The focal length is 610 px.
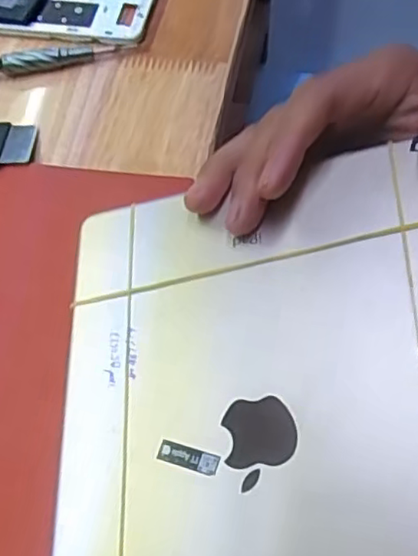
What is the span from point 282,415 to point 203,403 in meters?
0.032

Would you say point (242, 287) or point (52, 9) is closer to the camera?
point (242, 287)

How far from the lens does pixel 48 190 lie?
0.319 metres

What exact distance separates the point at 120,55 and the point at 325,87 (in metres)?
0.167

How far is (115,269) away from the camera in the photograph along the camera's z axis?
27.7cm

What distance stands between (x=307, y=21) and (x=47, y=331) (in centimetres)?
160.8

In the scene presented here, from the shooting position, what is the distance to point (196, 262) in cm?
26.5

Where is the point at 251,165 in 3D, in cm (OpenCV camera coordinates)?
(1.8, -4.6, 26.1)

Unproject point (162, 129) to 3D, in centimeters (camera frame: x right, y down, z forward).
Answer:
(-2.6, -8.1, 34.5)

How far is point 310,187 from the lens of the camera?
266 mm

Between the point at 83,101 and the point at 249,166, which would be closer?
the point at 249,166

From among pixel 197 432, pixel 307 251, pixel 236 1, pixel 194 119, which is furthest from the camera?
pixel 236 1

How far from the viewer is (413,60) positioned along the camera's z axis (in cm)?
26.4

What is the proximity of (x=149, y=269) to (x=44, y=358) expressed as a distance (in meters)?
0.061

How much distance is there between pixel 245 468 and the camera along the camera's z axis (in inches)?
8.43

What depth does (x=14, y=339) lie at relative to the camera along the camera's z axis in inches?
10.69

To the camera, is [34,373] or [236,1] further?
[236,1]

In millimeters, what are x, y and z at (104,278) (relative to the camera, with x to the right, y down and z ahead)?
(-47, 1, 276)

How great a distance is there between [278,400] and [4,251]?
0.522 ft

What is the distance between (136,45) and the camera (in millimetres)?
372

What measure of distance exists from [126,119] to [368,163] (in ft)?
0.484

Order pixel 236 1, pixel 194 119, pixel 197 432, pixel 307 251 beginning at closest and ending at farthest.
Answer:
pixel 197 432, pixel 307 251, pixel 194 119, pixel 236 1

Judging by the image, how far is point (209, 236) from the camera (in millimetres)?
270
